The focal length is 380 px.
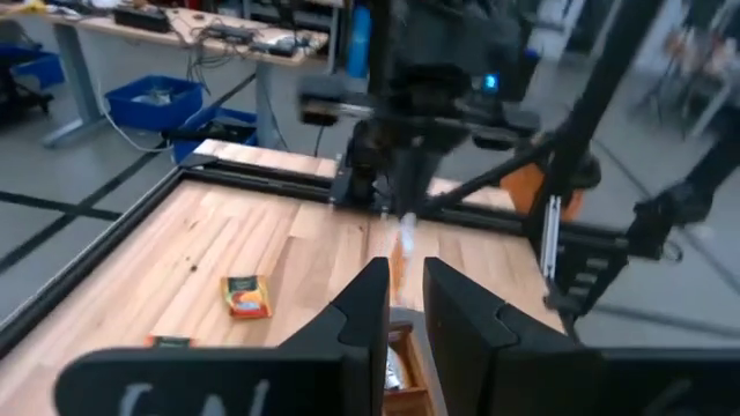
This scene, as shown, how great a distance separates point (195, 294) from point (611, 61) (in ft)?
2.354

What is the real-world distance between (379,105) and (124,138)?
2855 mm

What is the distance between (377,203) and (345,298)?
2.258 ft

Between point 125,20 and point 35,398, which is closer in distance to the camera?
point 35,398

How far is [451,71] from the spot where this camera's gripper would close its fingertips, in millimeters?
178

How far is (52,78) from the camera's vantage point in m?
2.842

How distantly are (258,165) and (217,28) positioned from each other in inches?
63.71

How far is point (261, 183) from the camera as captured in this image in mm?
775

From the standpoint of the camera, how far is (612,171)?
329.8 centimetres

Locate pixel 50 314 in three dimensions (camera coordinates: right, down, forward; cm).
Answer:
(-41.5, 13.3, 47.6)

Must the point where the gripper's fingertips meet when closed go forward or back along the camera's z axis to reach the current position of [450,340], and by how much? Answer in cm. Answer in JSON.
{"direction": "back", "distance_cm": 2.9}

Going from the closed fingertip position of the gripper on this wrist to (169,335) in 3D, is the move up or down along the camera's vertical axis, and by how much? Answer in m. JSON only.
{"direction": "down", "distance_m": 0.141}

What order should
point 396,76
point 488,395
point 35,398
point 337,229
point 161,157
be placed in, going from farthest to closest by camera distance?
point 161,157
point 337,229
point 35,398
point 396,76
point 488,395

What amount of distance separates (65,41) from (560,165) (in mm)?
2870

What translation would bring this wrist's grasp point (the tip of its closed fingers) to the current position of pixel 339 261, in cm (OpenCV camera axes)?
(-6.7, 6.6, 53.0)

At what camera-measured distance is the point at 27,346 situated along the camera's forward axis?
17.33 inches

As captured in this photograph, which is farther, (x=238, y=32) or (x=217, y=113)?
(x=217, y=113)

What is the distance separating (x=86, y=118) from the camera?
8.423 feet

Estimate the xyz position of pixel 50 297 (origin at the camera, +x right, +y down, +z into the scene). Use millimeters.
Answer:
(-417, 111, 479)

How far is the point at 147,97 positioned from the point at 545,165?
290.8 cm

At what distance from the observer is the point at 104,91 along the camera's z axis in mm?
2702

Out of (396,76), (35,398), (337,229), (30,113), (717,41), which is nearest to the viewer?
(396,76)

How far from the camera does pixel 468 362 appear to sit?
7.0cm

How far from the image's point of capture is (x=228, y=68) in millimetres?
3946

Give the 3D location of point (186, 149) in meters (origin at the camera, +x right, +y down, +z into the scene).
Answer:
(-1.121, -0.374, 2.242)

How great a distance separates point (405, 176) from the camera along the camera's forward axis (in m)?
0.273

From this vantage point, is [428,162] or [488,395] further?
[428,162]
